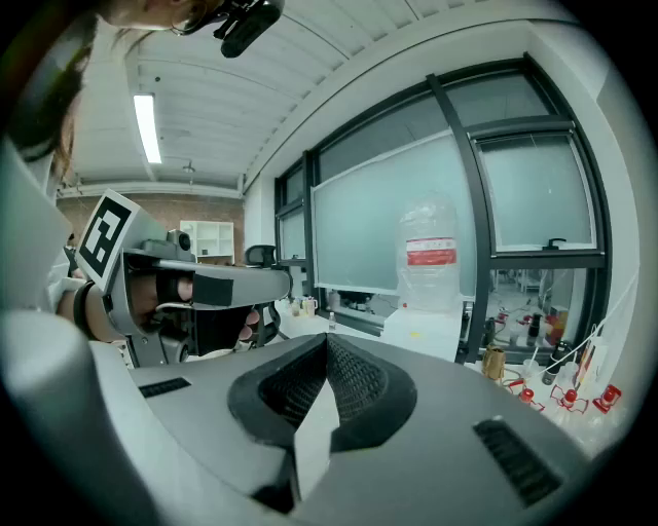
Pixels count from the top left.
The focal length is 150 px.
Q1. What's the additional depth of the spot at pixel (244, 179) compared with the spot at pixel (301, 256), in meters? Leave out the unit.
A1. 0.60

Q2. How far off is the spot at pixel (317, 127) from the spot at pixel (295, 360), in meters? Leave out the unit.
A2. 2.06

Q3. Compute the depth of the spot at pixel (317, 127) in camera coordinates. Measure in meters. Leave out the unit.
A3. 1.44

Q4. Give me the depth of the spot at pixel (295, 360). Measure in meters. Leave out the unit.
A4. 0.07

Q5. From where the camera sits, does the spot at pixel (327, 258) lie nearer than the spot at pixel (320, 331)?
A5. no

